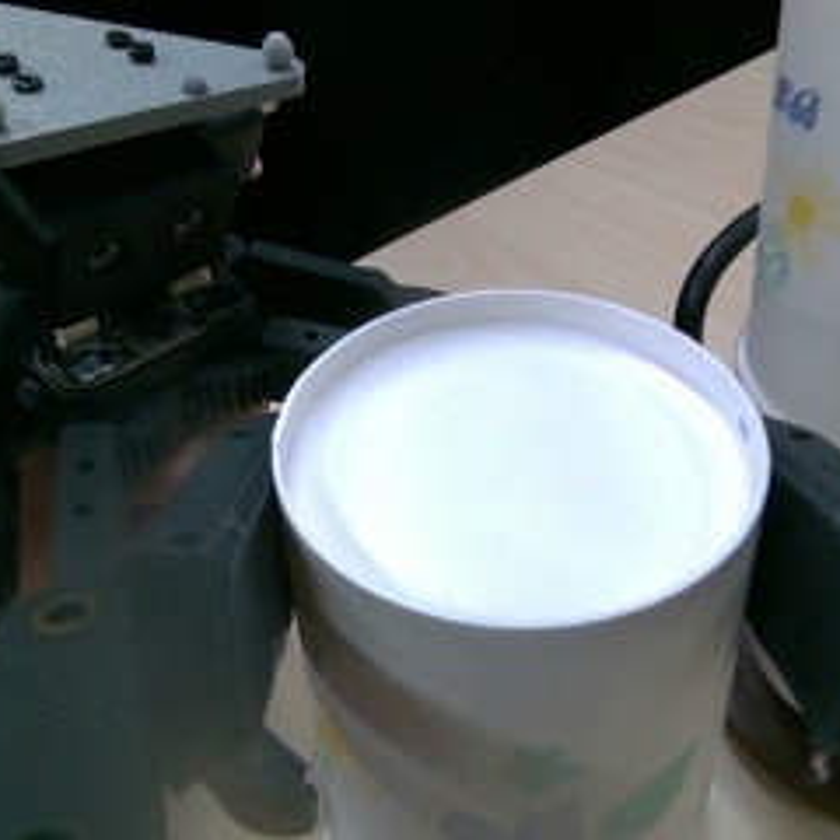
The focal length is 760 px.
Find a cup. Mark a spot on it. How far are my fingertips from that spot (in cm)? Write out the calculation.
Where the fingertips would meet: pixel (502, 463), depth ≈ 11.2 cm
Cup: pixel (523, 446), depth ≈ 8.5 cm
Ahead = object depth − fingertip depth = 8.5 − 11.2 = -2.7 cm
Right of the fingertips ≈ 0.0 cm
Down from the fingertips ≈ -0.3 cm
Straight-line distance = √(ahead² + right² + down²) = √((-2.7)² + 0.0² + (-0.3)²) = 2.7 cm
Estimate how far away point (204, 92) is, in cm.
13.3
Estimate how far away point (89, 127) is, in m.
0.12
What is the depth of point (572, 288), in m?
0.41
